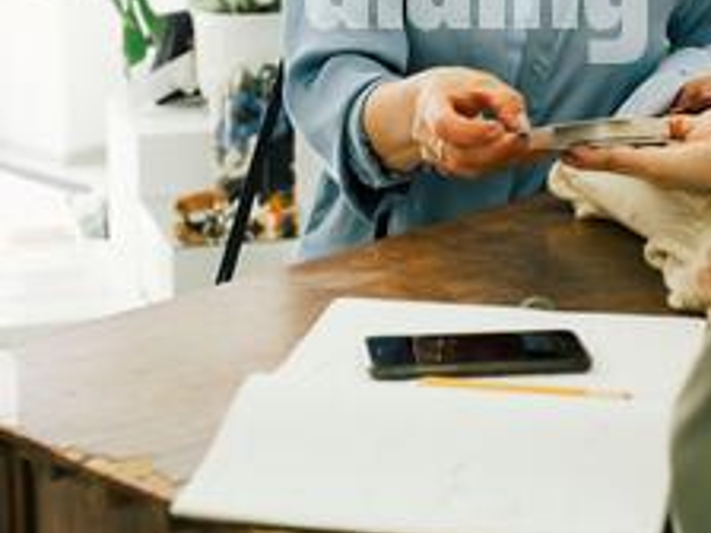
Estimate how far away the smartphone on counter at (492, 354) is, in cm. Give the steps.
Endpoints: (367, 359), (587, 351)
Physical span ≈ 16.7 cm
Span in the image = √((587 - 367)² + (359 - 351)²) = 220 px
Focal length ≈ 1740 px
Distance from the camera = focal length · physical span / span in the image = 1740 · 16.7 / 220 = 132.1 cm
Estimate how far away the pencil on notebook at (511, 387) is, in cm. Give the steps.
Endpoints: (418, 381), (631, 393)
Physical span ≈ 15.7 cm
Span in the image = √((631 - 418)² + (393 - 381)²) = 213 px
Distance from the camera = focal length · physical span / span in the image = 1740 · 15.7 / 213 = 128.3 cm
